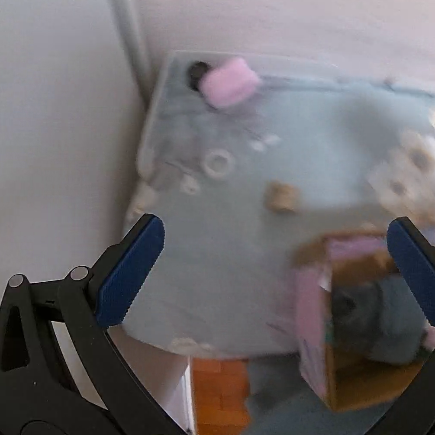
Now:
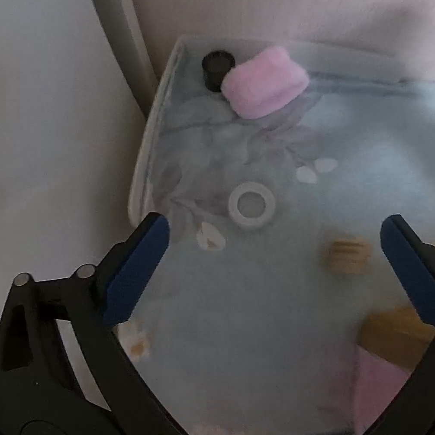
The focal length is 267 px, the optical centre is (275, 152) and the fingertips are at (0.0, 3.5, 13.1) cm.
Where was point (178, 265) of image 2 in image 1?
[167, 204]
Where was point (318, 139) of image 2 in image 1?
[268, 122]
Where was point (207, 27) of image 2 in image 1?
[191, 45]
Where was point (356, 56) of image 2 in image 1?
[300, 63]
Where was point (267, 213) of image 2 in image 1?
[229, 170]
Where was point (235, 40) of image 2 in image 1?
[211, 54]
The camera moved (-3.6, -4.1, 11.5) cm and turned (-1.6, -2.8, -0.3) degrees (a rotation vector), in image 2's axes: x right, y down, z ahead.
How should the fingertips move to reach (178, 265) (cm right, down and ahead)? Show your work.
In image 1: (167, 204)
Lens distortion: too large to triangulate
Depth ≈ 20.4 cm
Right of the camera ≈ -8.4 cm
Down from the camera ≈ 9.7 cm
From the fingertips = (right, down, depth) - fingertips = (-8.4, 9.7, 20.4) - (0.0, 3.5, 13.1) = (-8.4, 6.2, 7.3) cm
Would closing now pinch that exact spot? no
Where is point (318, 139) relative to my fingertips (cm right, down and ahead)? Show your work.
In image 1: (268, 122)
Lens distortion: small
Corrected for the turn = (268, 122) rotated by (1.6, 2.8, 0.3) degrees = (281, 114)
Shift in x = 281 - 318 = -37 px
Pixels from centre = 281 - 275 = 6 px
Depth = (focal length * move right - pixels from centre * move ahead) / shift = (267 * (-3.6) - 6 * 11.5) / (-37) = (-961.2 - 69) / (-37) = -1030.2 / (-37) = 27.8 cm
Right of the camera = (x - centre x) * depth / focal length = (318 - 275) * 27.8 / 267 = 4.5 cm
Down from the camera = (y - centre y) * depth / focal length = (139 - 152) * 27.8 / 267 = -1.4 cm
From the fingertips = (right, down, depth) - fingertips = (4.5, -1.4, 27.8) - (0.0, 3.5, 13.1) = (4.5, -4.9, 14.7) cm
Would closing now pinch that exact spot? no
